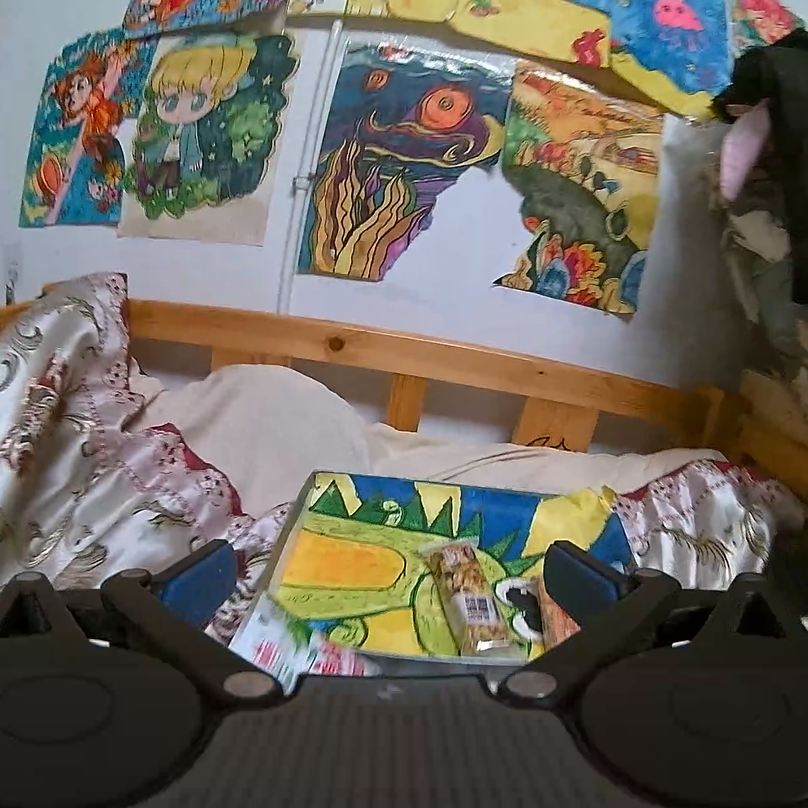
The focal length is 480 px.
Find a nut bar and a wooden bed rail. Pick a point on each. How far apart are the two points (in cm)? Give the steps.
Nut bar: at (469, 602), depth: about 39.1 cm
Wooden bed rail: at (361, 348), depth: about 64.8 cm
Difference in the image plane: about 27.9 cm
Depth difference = 64.8 - 39.1 = 25.7 cm
Total distance = sqrt(difference in the image plane^2 + depth difference^2) = sqrt(27.9^2 + 25.7^2) = 37.9 cm
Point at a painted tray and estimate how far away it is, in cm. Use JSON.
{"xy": [348, 563], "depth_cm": 47.2}
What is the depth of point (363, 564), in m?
0.47
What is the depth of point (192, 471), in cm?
49.9
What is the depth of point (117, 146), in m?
0.60
